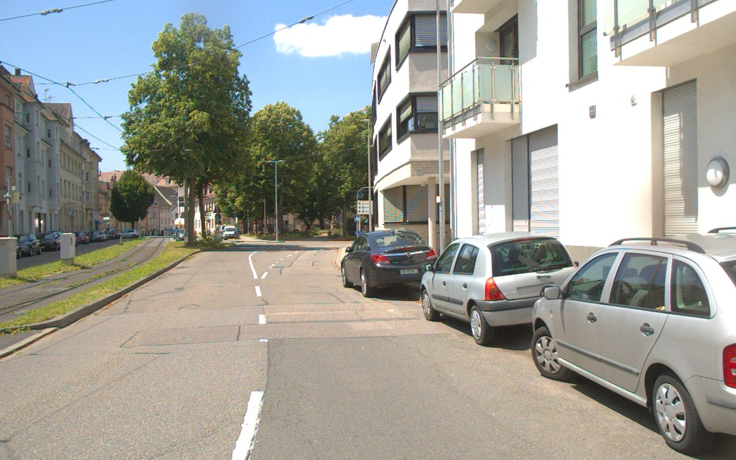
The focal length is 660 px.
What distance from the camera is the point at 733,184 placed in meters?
8.73

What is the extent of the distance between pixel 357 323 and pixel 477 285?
293 cm

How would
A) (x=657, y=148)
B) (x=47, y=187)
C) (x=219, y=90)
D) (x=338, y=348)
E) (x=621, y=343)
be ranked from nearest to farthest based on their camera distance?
(x=621, y=343) < (x=338, y=348) < (x=657, y=148) < (x=219, y=90) < (x=47, y=187)

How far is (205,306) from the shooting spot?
14350mm

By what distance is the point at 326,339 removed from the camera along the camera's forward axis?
9.84m

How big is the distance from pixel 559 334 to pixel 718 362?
2556mm

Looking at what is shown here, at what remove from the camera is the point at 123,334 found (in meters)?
10.7

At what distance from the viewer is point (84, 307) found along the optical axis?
13.6 meters

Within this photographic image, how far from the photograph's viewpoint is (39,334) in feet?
35.4

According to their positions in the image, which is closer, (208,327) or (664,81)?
(664,81)

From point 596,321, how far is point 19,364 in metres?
7.00

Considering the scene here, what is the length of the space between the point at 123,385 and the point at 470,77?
1119 cm

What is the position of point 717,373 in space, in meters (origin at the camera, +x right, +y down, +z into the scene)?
(2.26, 0.89, 4.25)

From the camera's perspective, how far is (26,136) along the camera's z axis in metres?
64.6

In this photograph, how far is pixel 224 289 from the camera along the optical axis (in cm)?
1857

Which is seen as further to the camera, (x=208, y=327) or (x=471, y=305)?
(x=208, y=327)

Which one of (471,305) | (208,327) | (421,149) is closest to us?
(471,305)

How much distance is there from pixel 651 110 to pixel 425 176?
15.6m

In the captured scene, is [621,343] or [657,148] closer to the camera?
[621,343]

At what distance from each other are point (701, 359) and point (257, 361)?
5161 millimetres

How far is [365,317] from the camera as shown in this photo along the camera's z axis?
1204 cm

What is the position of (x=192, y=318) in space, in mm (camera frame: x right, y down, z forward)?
(-3296, 1583, 12496)

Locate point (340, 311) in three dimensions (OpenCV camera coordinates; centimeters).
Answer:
(-54, 153, 1308)
